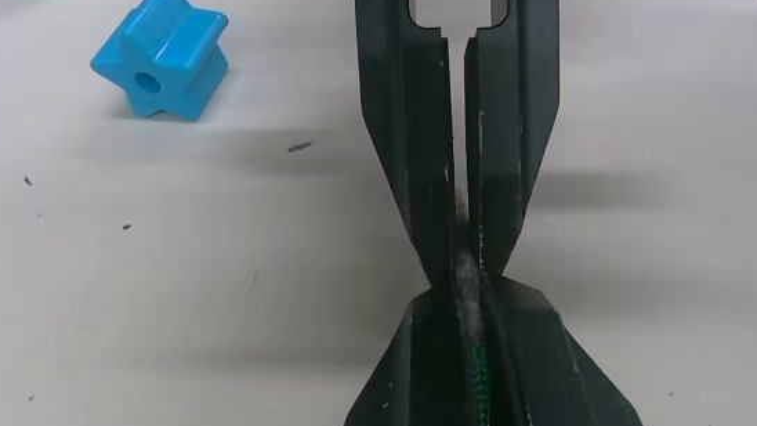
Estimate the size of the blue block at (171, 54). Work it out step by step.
True size ≈ 3.7 cm
Edges: (131, 107), (206, 10)
Size in the image = √((206 − 131)² + (107 − 10)²) = 123 px
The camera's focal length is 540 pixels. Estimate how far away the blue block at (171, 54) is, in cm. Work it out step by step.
Distance from the camera = focal length × true size ÷ size in the image = 540 × 3.7 ÷ 123 = 16.2 cm
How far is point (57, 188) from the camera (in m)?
0.15
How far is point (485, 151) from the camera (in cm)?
9.3
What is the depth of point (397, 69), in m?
0.09
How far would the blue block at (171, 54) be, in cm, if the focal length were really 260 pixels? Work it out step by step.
Distance from the camera = focal length × true size ÷ size in the image = 260 × 3.7 ÷ 123 = 7.8 cm
